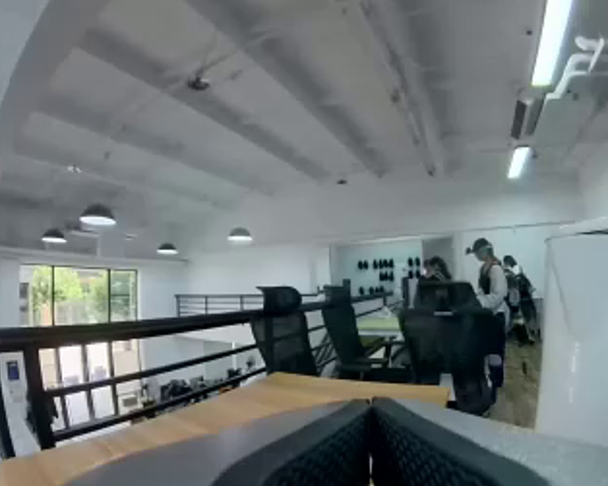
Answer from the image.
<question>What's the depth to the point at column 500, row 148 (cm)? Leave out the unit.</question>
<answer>411.3</answer>
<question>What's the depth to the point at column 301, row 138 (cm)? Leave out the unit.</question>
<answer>504.8</answer>
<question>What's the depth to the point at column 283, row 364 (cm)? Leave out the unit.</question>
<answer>159.5</answer>
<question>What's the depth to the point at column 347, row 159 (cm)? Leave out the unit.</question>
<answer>576.3</answer>
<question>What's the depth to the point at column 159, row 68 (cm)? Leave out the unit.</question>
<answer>323.2</answer>
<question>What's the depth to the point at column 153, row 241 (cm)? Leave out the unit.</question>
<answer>688.7</answer>
